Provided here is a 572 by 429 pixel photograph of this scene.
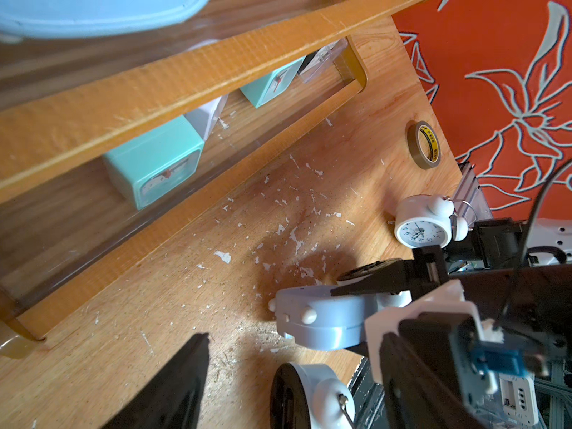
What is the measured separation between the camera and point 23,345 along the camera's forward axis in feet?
0.494

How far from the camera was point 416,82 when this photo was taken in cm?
57.0

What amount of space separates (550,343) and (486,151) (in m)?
0.639

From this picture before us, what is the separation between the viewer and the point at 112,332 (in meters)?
0.201

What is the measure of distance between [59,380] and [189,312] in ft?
0.305

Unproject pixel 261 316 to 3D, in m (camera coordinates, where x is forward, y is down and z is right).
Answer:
(0.270, 0.105, -0.027)

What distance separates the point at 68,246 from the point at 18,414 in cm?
10.5

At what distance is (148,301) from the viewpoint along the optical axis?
21.7 centimetres

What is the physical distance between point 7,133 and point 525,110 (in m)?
0.824

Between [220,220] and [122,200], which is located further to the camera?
[220,220]

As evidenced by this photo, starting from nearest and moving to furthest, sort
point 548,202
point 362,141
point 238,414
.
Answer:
1. point 238,414
2. point 362,141
3. point 548,202

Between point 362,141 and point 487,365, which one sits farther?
point 362,141

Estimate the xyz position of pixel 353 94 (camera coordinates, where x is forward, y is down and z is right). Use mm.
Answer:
(384, -183, 109)

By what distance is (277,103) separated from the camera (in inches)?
12.74

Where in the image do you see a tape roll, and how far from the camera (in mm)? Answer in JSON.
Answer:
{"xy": [423, 145], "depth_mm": 531}

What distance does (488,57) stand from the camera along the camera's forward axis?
1.779 ft

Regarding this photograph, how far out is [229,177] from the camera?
251mm

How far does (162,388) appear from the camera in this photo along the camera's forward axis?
0.066 meters
